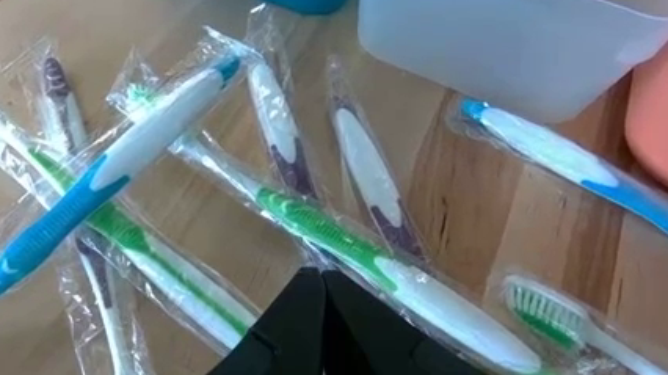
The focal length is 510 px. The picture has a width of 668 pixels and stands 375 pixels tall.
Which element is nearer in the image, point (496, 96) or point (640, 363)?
point (640, 363)

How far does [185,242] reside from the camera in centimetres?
18.4

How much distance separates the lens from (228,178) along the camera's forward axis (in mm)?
191

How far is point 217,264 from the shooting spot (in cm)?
18.1

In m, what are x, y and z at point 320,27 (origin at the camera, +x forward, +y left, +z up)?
(0.263, 0.008, 0.081)

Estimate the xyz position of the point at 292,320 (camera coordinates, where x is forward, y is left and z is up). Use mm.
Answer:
(79, 7, -21)

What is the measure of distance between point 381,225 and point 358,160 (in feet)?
0.100

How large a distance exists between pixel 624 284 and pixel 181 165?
179mm

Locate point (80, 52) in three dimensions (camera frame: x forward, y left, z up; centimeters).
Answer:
(23.1, 12.0, 6.4)

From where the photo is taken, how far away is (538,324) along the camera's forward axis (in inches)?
7.01

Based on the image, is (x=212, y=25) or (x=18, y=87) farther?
(x=212, y=25)

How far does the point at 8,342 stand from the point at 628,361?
21.0 cm

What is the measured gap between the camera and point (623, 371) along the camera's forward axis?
7.16 inches

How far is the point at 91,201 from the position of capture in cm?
16.0

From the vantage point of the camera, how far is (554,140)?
23.0cm

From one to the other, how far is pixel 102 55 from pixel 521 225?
0.201 metres

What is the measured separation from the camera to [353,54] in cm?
25.5

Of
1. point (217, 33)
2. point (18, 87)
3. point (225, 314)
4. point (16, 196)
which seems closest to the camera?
point (225, 314)

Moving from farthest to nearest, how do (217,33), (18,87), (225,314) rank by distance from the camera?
(217,33), (18,87), (225,314)

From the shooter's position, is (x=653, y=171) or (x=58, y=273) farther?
(x=653, y=171)

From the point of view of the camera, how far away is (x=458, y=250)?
0.202 metres

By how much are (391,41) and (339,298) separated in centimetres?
17.8

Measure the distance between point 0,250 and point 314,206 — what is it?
0.380ft
